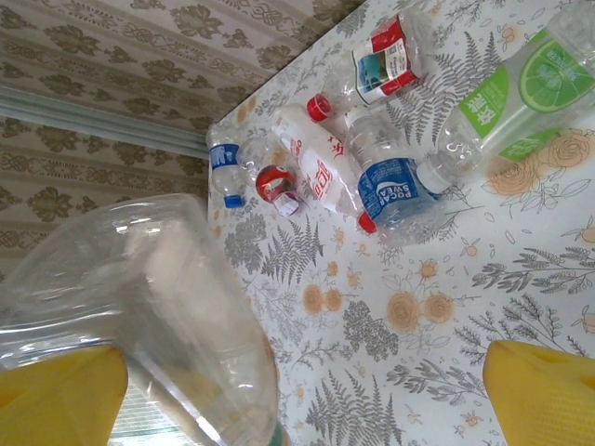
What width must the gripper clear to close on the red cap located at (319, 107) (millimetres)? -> I'd say 34 millimetres.
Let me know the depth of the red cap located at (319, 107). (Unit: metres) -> The depth is 0.464 metres.
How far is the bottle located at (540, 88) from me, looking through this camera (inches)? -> 9.6 inches.
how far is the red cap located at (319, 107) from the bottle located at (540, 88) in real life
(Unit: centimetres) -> I'd say 26.6 centimetres.
